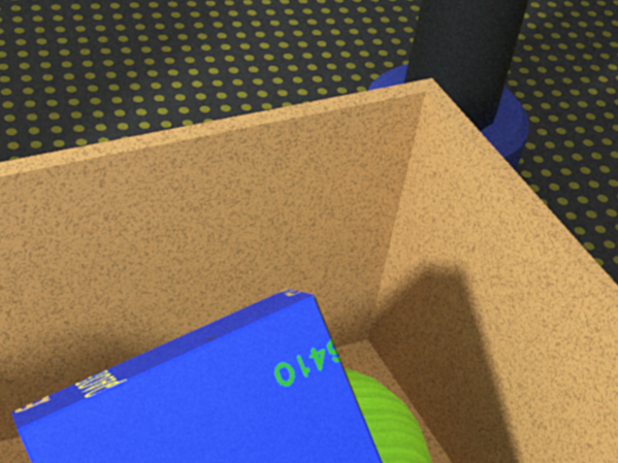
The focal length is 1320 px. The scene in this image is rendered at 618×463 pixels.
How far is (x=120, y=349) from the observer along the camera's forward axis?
0.441 m

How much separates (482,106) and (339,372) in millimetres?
233

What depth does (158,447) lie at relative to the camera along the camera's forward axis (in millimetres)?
331

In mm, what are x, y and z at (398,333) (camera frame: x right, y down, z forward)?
(33, 37, 480)

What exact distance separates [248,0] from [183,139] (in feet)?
0.983

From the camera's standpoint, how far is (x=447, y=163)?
0.424 metres

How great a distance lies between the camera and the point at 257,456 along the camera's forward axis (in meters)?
0.338

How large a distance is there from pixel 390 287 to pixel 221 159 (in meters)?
0.102

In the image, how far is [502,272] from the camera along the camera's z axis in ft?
1.340

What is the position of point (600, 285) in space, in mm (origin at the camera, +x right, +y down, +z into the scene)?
(81, 15, 368)

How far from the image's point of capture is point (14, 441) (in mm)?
446

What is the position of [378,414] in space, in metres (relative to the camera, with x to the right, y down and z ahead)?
(0.020, 0.054, 0.389)

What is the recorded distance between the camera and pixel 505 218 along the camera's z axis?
401mm

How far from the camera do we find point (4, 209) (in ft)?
1.238

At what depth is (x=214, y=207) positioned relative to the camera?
16.41 inches
